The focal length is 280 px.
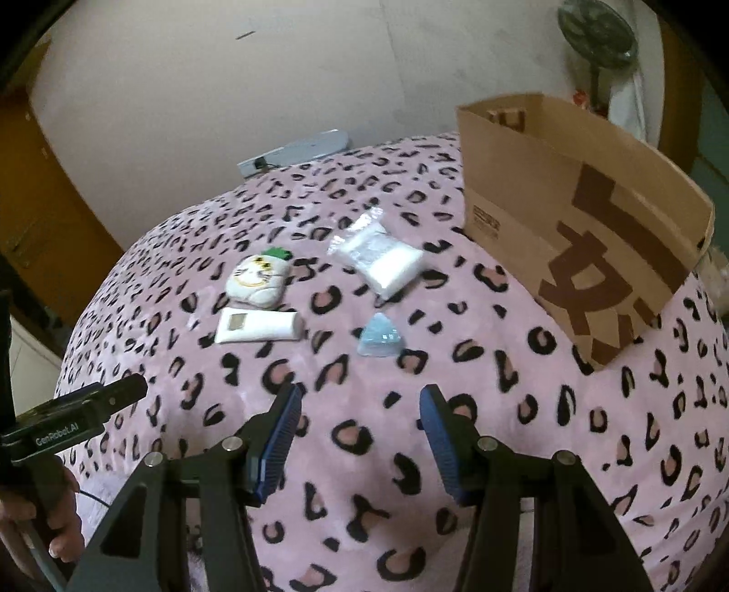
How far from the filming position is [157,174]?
1.07 meters

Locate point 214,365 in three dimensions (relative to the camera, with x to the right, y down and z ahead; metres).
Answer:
(-0.165, 0.058, 0.289)

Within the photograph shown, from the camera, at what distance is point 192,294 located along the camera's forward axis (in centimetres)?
36.9

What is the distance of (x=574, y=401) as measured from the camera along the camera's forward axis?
177 mm

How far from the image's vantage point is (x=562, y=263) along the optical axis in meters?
0.19

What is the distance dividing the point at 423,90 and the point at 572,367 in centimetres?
120.4

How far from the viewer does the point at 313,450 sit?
214 millimetres

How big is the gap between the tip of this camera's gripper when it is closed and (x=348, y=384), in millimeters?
116

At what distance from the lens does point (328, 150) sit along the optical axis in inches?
33.49

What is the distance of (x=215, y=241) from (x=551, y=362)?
534mm

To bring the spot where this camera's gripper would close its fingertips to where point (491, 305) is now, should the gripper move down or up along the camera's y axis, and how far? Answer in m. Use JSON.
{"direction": "up", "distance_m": 0.046}

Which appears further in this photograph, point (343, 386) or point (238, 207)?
point (238, 207)

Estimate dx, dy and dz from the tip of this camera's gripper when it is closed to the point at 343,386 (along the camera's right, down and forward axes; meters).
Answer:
(-0.014, 0.026, 0.112)

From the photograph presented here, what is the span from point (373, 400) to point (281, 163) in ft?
3.15

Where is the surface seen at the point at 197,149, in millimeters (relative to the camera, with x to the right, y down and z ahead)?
(-782, -805, 1019)

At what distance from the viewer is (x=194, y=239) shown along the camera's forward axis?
499mm

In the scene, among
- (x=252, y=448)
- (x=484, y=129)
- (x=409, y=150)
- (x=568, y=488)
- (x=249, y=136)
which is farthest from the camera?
(x=249, y=136)

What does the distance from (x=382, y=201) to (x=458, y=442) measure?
37.2 cm

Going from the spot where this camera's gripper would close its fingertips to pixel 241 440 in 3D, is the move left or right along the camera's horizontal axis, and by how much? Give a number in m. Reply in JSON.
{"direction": "left", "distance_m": 0.038}

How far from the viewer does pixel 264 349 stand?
286mm

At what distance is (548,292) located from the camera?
0.731ft

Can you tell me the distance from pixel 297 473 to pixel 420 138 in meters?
0.65

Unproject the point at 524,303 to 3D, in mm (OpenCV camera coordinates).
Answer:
(162, -12, 241)

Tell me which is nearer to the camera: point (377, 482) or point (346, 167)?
point (377, 482)

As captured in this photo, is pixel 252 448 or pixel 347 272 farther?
pixel 347 272

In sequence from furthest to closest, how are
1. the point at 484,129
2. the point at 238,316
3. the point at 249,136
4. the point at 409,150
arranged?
the point at 249,136 → the point at 409,150 → the point at 238,316 → the point at 484,129

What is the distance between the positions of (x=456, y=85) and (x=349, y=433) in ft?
4.30
